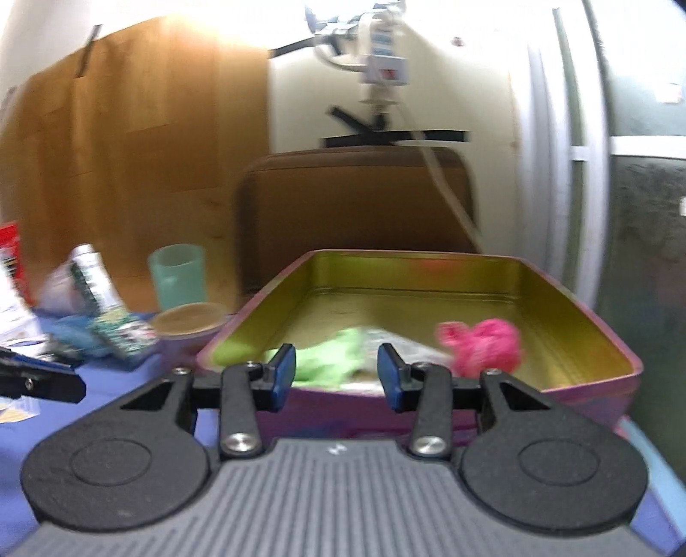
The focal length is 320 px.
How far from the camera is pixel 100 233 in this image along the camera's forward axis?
0.50 meters

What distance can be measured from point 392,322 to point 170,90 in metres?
0.52

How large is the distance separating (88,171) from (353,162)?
19.96 inches

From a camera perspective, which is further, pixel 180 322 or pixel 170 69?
pixel 170 69

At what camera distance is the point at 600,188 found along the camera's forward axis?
0.30 m

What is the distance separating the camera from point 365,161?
0.45 meters

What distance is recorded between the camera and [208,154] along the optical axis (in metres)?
0.46

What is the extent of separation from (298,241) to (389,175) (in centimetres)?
16.6

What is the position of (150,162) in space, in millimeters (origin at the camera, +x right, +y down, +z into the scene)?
(-323, -204, 462)

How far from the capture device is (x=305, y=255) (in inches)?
16.78

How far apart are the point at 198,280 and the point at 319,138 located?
27.9 centimetres

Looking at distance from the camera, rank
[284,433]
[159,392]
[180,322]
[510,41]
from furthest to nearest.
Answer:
1. [510,41]
2. [180,322]
3. [284,433]
4. [159,392]

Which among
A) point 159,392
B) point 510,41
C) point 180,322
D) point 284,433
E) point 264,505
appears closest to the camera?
point 264,505

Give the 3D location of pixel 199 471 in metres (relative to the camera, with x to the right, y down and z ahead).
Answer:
(-0.026, 0.036, 0.048)

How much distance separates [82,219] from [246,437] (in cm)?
66.7

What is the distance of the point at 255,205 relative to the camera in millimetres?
463

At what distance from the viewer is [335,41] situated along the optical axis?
40.7 cm

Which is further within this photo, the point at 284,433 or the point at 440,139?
the point at 440,139

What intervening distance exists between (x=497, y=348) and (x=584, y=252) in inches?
9.91

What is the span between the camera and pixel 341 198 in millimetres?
456

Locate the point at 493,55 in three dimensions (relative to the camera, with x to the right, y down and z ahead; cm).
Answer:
(27.4, -39.7, 41.3)

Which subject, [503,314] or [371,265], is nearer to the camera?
[503,314]

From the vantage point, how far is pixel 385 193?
455 millimetres
